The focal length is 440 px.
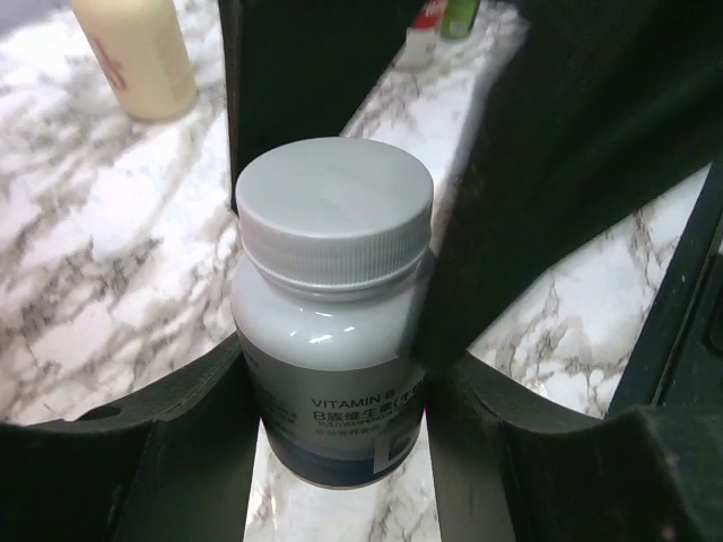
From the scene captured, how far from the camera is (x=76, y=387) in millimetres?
315

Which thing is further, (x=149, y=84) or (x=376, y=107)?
(x=376, y=107)

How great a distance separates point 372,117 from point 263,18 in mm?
397

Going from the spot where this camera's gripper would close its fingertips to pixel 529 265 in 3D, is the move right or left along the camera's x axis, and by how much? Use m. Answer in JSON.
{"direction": "right", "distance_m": 0.029}

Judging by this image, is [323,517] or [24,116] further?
[24,116]

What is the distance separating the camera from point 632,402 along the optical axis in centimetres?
34.9

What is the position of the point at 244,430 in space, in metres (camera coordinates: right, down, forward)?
(-0.031, 0.040, 0.115)

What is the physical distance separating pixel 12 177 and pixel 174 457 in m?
0.444

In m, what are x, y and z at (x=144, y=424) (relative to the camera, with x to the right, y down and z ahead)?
(-0.033, 0.022, 0.066)

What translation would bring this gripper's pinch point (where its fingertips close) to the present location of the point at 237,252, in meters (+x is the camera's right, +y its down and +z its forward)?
(-0.102, -0.039, 0.229)

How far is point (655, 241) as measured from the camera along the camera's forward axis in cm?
42.5

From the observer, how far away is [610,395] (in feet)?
1.139

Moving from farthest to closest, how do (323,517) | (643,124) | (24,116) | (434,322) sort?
(24,116), (323,517), (434,322), (643,124)

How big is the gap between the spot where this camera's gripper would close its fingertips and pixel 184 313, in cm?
24.1

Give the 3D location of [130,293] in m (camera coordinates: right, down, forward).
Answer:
(-0.188, 0.013, 0.353)

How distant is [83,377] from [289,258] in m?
0.319

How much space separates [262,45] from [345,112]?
0.097ft

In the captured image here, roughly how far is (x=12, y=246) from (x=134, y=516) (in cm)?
39.6

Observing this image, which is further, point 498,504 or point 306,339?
point 306,339

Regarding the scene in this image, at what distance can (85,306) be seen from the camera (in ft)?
1.128

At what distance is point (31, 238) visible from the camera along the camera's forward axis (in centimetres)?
36.7

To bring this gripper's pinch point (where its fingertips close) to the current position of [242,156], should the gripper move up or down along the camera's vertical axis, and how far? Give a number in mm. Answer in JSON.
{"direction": "up", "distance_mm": 47}

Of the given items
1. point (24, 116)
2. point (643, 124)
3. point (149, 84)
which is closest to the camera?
point (643, 124)

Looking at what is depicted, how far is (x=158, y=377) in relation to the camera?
0.324m

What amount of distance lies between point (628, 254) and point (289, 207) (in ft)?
1.398

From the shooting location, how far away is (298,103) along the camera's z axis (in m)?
0.105

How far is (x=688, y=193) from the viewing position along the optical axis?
45.9 cm
